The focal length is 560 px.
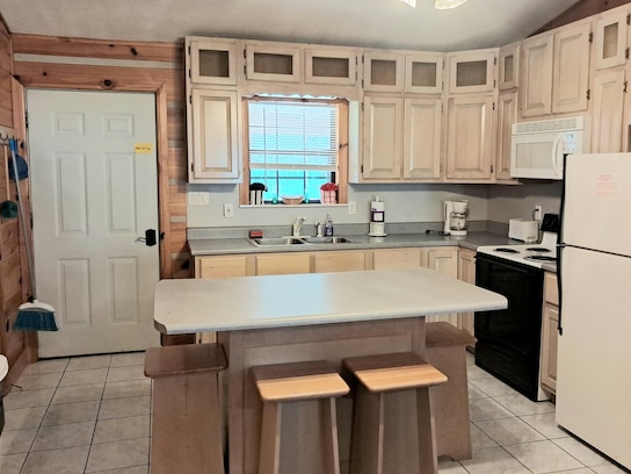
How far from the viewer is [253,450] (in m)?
2.39

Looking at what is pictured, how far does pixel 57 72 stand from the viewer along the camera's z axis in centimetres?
404

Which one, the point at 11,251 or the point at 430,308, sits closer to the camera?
the point at 430,308

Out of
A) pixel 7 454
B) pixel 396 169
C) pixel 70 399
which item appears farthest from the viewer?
pixel 396 169

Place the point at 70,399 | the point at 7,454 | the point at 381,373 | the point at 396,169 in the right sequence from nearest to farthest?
the point at 381,373 < the point at 7,454 < the point at 70,399 < the point at 396,169

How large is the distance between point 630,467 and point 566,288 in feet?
2.94

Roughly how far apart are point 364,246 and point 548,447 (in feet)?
6.08

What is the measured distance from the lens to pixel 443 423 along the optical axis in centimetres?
275

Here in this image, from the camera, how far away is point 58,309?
4264 mm

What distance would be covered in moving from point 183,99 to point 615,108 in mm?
2983

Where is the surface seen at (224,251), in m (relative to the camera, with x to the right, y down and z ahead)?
(-0.63, 0.10, 3.91)

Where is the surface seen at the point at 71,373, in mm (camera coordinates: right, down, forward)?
(-1737, 969, 4019)

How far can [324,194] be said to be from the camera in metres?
4.74

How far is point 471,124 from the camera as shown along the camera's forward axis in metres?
4.45

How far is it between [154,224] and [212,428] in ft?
7.56

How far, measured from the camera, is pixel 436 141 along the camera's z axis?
453 centimetres

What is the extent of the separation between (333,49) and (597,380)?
2.89m

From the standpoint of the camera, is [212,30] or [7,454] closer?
[7,454]

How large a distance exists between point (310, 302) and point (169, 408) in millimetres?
724

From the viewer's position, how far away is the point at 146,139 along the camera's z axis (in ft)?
14.0

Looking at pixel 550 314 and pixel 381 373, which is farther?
pixel 550 314

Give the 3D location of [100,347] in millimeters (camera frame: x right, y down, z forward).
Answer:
(-1669, 859, 4378)

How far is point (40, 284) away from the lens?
4.21 m
